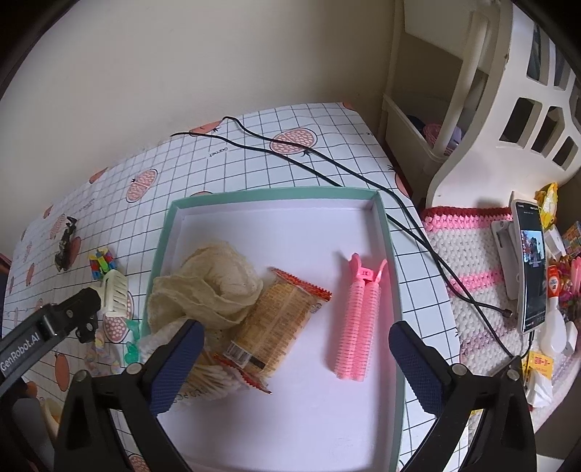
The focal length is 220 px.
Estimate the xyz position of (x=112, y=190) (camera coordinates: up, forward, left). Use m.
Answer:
(0.126, 0.308, 0.347)

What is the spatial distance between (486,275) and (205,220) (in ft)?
1.165

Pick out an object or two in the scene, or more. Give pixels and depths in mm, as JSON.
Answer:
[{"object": "pink hair-roller clip", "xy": [361, 319], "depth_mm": 169}, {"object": "shallow teal-rimmed white box", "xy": [384, 254], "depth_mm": 199}, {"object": "orange snack packet", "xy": [279, 319], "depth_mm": 170}, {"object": "cream crochet cloth", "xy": [214, 290], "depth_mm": 177}]

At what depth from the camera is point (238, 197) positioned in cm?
23.2

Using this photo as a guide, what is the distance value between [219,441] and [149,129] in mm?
541

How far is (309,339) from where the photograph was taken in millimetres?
187

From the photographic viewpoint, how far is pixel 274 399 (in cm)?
16.7

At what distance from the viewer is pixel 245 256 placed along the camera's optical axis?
0.224 m

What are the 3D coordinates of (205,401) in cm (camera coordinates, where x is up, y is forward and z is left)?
(-13.7, 16.6, 8.4)

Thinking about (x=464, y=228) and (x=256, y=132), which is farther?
(x=256, y=132)

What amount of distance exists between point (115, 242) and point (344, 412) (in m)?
0.361

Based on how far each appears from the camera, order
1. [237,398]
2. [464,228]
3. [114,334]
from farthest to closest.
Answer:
[464,228] > [114,334] > [237,398]

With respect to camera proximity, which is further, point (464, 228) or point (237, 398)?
point (464, 228)

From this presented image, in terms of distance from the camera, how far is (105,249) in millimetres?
225

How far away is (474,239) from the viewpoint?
21.9 centimetres

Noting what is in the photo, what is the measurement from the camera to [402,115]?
0.993 feet

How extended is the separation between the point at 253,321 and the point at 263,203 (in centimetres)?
12.9

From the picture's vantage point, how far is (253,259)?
8.74 inches
